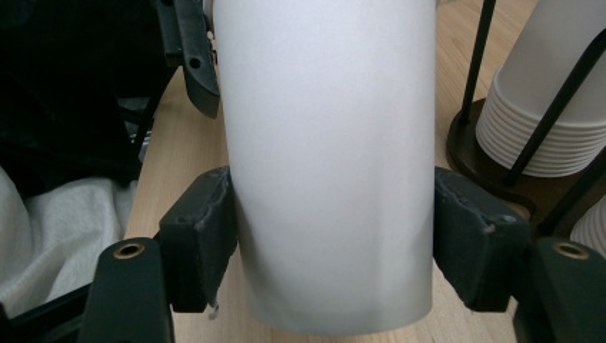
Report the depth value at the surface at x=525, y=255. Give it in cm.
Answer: Approximately 6.6 cm.
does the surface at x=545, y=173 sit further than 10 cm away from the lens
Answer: yes
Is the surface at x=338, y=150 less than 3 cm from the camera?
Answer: no
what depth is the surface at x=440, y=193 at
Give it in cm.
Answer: About 8.4 cm.
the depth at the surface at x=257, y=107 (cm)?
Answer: The depth is 7.3 cm.
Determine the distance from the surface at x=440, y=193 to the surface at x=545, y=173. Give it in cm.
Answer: Roughly 17.5 cm.
